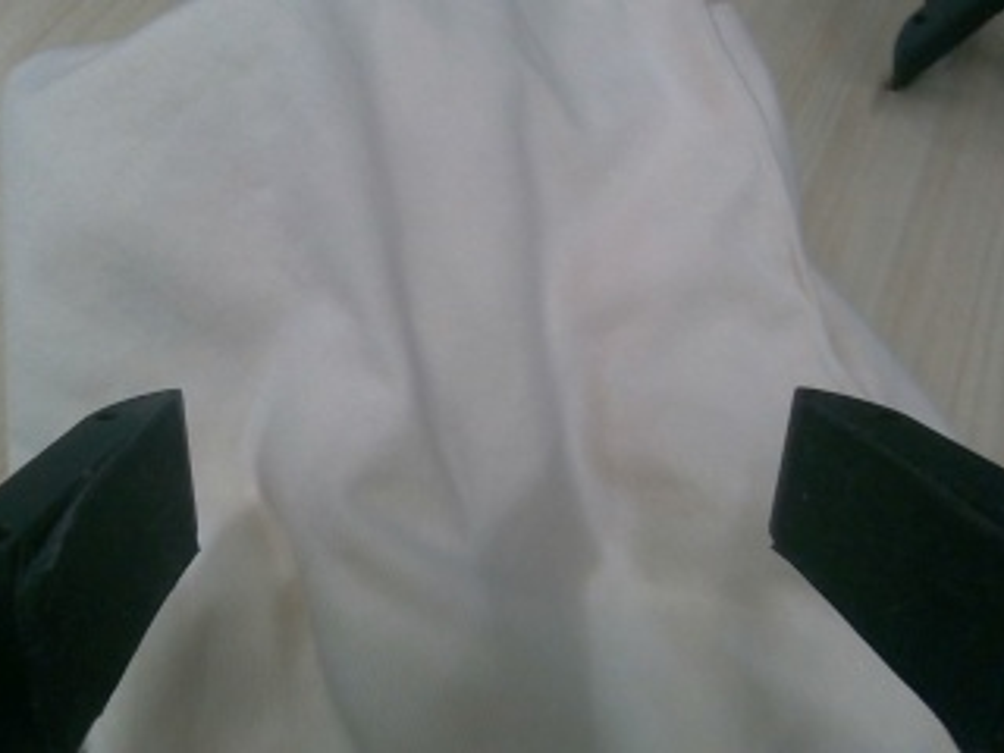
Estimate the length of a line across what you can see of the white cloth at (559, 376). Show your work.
True size ~ 21.2 cm
Edges: (10, 376), (905, 376)
Apparent size = 905 - 10 = 895 px
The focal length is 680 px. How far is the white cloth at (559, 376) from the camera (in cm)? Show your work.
Distance = focal length * true size / apparent size = 680 * 21.2 / 895 = 16.1 cm
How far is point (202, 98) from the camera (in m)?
0.188
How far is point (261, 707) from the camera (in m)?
0.124
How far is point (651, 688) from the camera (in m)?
0.131
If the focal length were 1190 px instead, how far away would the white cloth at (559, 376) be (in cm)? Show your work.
Distance = focal length * true size / apparent size = 1190 * 21.2 / 895 = 28.2 cm
